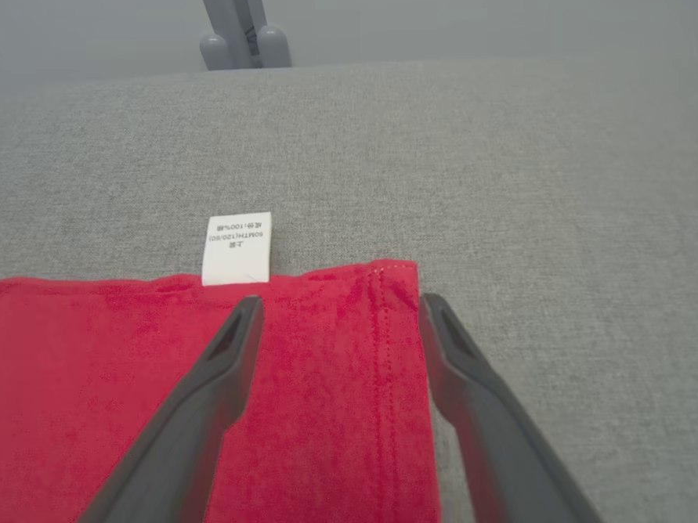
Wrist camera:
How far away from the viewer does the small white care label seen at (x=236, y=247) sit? about 14.8 cm
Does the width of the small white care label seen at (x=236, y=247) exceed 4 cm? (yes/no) no
